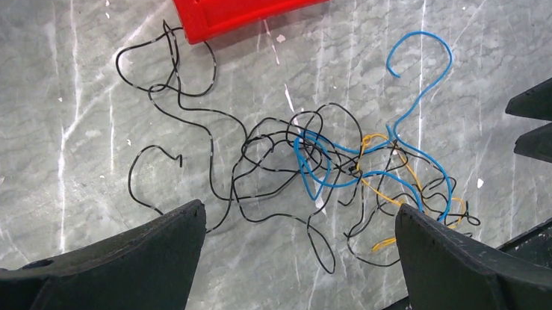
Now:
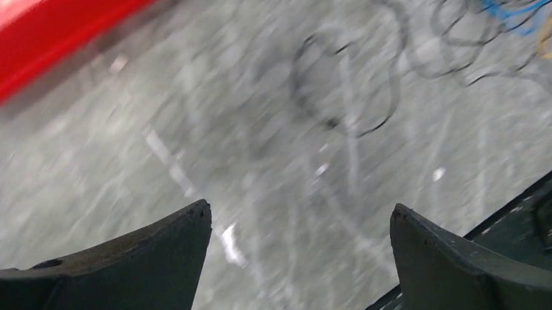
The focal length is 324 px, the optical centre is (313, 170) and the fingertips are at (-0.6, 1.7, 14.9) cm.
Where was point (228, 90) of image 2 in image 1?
[344, 74]
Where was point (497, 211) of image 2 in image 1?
[527, 234]
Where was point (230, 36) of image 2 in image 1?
[352, 41]
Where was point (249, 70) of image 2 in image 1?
[358, 66]
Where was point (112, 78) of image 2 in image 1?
[274, 45]
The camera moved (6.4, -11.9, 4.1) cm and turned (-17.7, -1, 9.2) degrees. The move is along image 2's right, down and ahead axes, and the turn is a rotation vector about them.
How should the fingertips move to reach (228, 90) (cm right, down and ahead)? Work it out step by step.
Match in image 1: (344, 74)
Lens distortion: small
Corrected for the turn = (344, 74) rotated by (17.7, 1, -9.2) degrees = (328, -55)
Parallax in y = -55 - 90 = -145 px
Pixels from centre = -55 - 170 = -225 px
Depth = (focal length · move down - pixels from centre · move ahead) / parallax = (324 · (-11.9) - (-225) · 4.1) / (-145) = (-3855.6 - (-922.5)) / (-145) = -2933.1 / (-145) = 20.2 cm
Right of the camera = (x - centre x) · depth / focal length = (228 - 313) · 20.2 / 324 = -5.3 cm
Down from the camera = (y - centre y) · depth / focal length = (90 - 170) · 20.2 / 324 = -5.0 cm
Offset = (right, down, depth) - fingertips = (-5.3, -5.0, 20.2) - (-0.6, 1.7, 14.9) = (-4.7, -6.7, 5.3) cm
Between the fingers? no
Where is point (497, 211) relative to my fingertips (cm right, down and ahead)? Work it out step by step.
Match in image 1: (527, 234)
Lens distortion: small
Corrected for the turn = (527, 234) rotated by (17.7, 1, -9.2) degrees = (535, 97)
Parallax in y = 97 - 211 = -114 px
Pixels from centre = 97 - 170 = -73 px
Depth = (focal length · move down - pixels from centre · move ahead) / parallax = (324 · (-11.9) - (-73) · 4.1) / (-114) = (-3855.6 - (-299.3)) / (-114) = -3556.3 / (-114) = 31.2 cm
Right of the camera ≈ 17.9 cm
Down from the camera ≈ 4.1 cm
Offset = (right, down, depth) - fingertips = (17.9, 4.1, 31.2) - (-0.6, 1.7, 14.9) = (18.5, 2.4, 16.3) cm
Between the fingers? no
